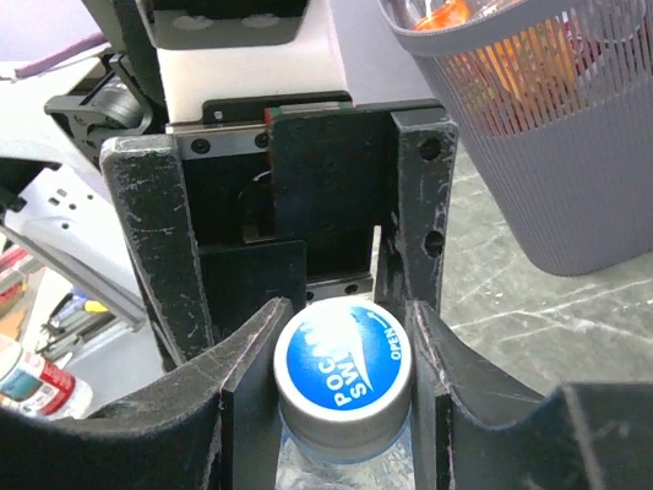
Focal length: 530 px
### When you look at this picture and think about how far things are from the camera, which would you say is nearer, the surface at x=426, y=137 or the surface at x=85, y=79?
The surface at x=426, y=137

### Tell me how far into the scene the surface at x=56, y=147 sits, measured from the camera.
35.0 centimetres

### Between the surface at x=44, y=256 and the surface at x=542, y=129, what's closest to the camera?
The surface at x=542, y=129

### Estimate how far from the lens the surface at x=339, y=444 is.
10.8 centimetres

